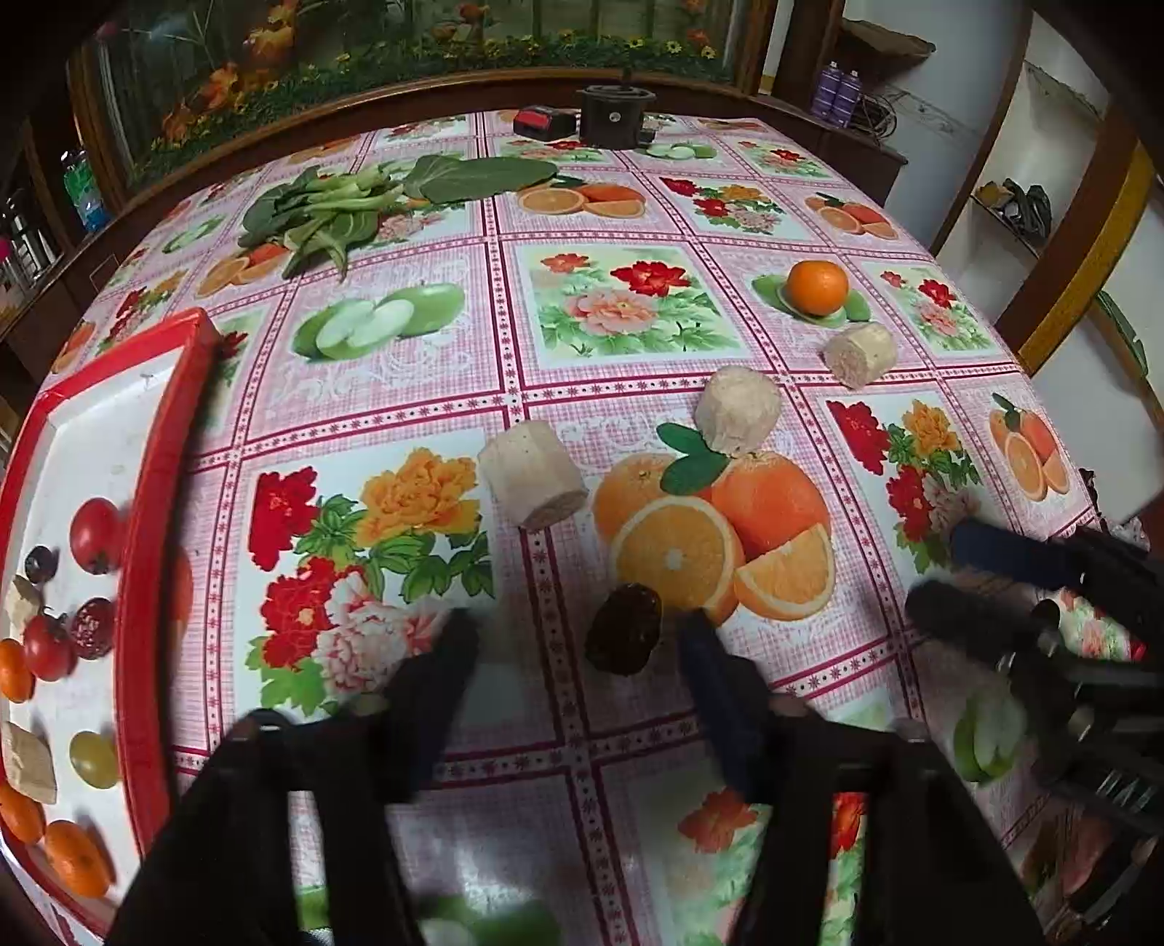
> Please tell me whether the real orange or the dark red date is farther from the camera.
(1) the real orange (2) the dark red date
1
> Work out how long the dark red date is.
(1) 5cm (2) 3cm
2
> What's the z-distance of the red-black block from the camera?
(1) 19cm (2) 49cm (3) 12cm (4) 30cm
4
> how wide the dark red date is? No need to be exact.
2cm
